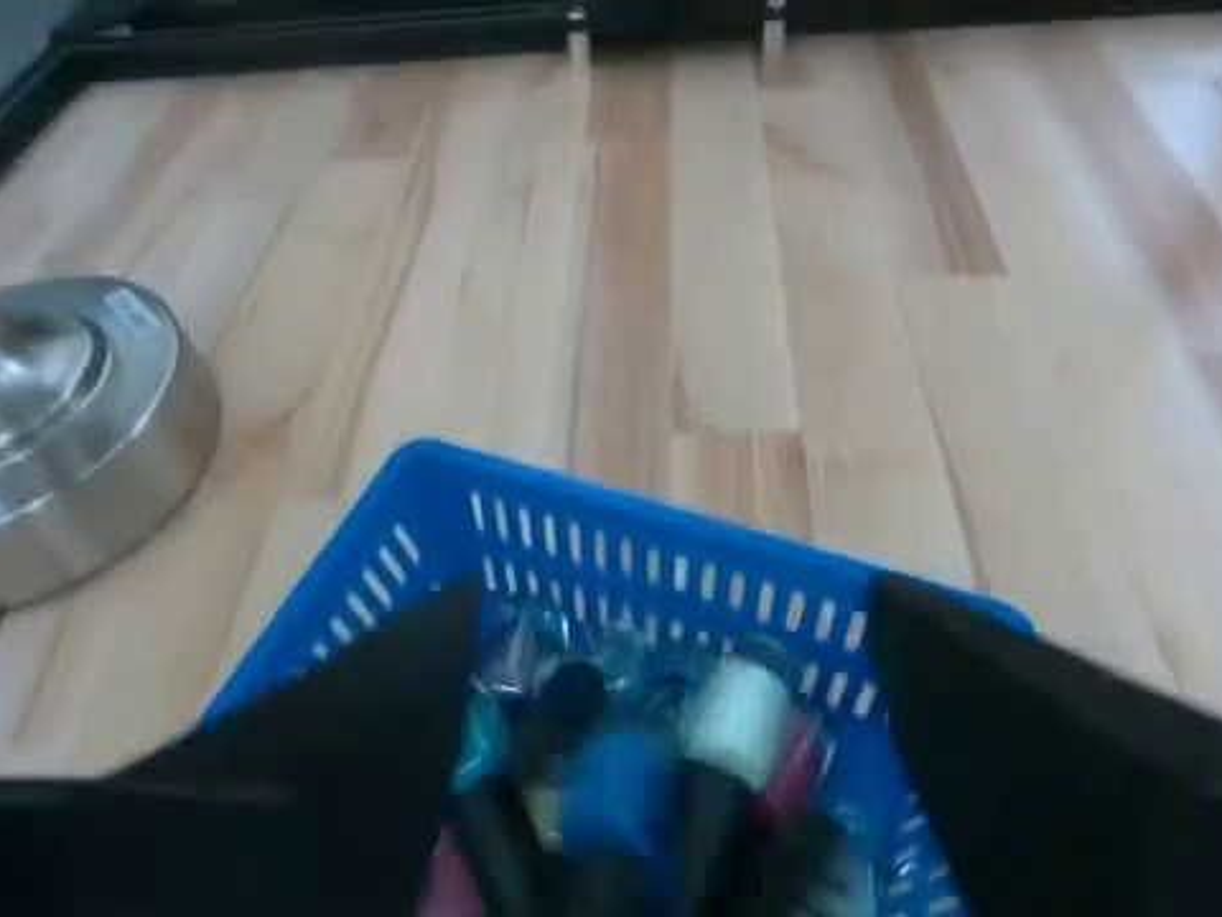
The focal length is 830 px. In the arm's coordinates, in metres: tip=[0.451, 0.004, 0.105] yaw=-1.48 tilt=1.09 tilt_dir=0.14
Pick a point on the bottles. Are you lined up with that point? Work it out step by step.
Bottles: pixel (642, 750)
Going straight down, the gripper lands at: (699, 824)
Gap right in the image ~ -0.011 m
Gap up in the image ~ 0.014 m
Image right, in the arm's axes = (cos(yaw), sin(yaw)) = (cos(-1.48), sin(-1.48)) = (0.091, -0.996)
Image up, in the arm's axes = (-sin(yaw), cos(yaw)) = (0.996, 0.091)
Move = gap right * image right + gap up * image up = -0.011 * (0.091, -0.996) + 0.014 * (0.996, 0.091) = (0.013, 0.012) m
Goal = tip + move = (0.451, 0.004) + (0.013, 0.012) = (0.464, 0.016) m
Distance to move = sqrt(0.013**2 + 0.012**2) = 0.018 m
Lined up (within 0.02 m)? 0.018 < 0.02, so yes
